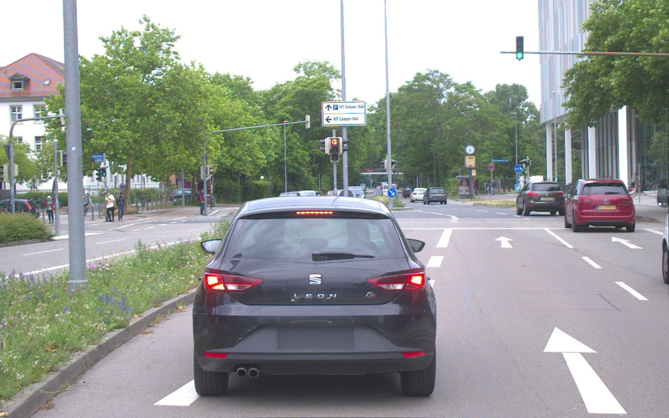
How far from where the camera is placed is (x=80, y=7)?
1480 centimetres

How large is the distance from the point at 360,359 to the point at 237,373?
0.79 metres

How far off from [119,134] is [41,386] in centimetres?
6651

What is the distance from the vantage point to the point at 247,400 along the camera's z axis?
26.4 feet

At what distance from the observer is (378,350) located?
7.53m

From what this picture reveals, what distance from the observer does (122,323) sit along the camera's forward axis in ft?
38.5

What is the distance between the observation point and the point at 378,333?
24.8 feet

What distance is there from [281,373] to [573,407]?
2.25 meters

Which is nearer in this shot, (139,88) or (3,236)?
(3,236)

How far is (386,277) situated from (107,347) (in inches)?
149

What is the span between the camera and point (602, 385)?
933 centimetres

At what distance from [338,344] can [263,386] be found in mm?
589

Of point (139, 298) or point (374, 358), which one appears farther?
point (139, 298)

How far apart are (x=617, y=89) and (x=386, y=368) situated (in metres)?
41.7

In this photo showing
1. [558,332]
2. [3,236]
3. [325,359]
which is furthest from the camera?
[3,236]

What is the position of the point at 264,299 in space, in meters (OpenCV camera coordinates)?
(-0.43, 0.59, 7.56)

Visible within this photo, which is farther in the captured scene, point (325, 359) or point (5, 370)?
point (5, 370)

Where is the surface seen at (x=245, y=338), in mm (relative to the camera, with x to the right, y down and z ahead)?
(-544, 838, 7516)

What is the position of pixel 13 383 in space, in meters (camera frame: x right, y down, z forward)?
(-2.21, 1.23, 8.28)

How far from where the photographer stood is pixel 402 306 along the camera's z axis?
7672 mm

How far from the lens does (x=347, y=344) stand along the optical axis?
25.0 ft

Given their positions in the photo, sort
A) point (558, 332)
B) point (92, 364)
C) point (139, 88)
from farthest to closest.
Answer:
point (139, 88) > point (558, 332) > point (92, 364)

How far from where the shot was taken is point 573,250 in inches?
1069
